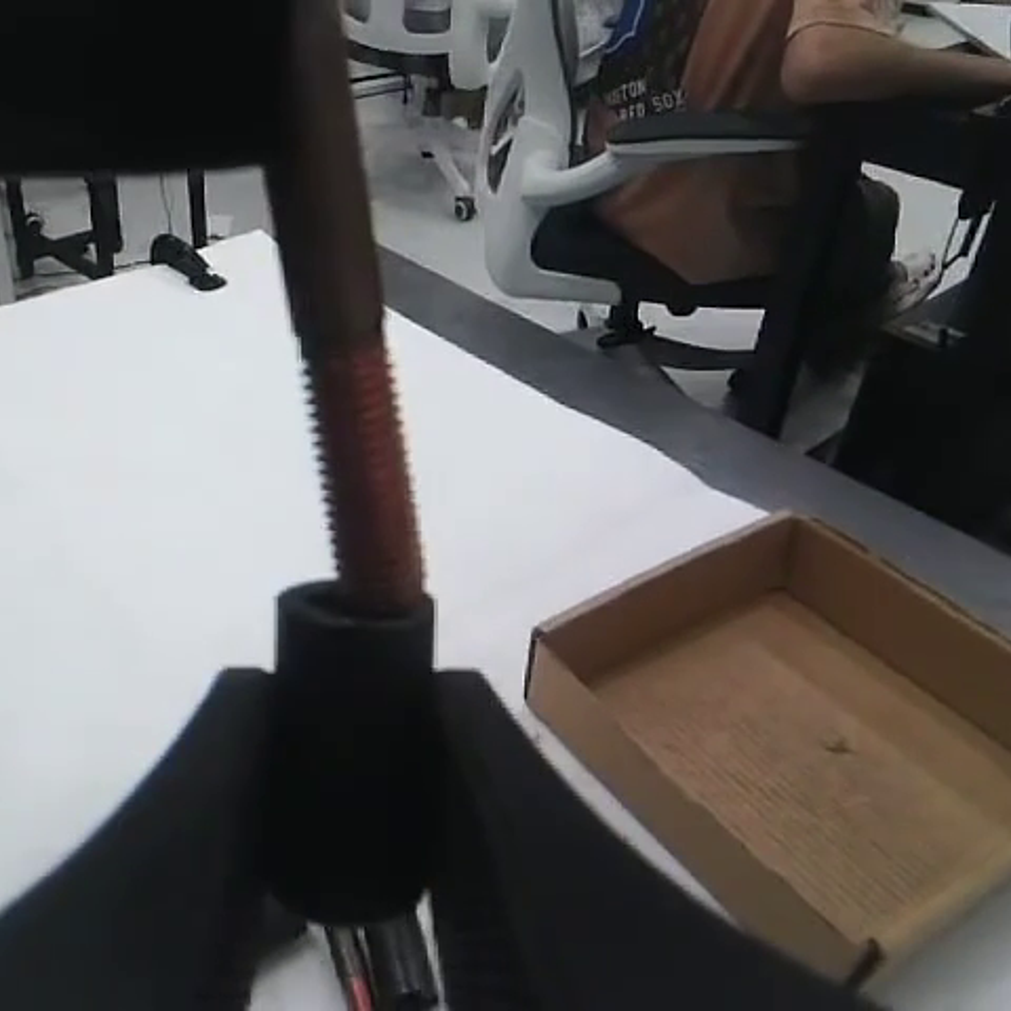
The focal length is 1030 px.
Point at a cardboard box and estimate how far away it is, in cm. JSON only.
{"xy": [801, 717], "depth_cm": 42.1}
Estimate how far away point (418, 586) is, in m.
0.110
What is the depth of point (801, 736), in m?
0.412
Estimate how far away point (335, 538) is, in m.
0.108
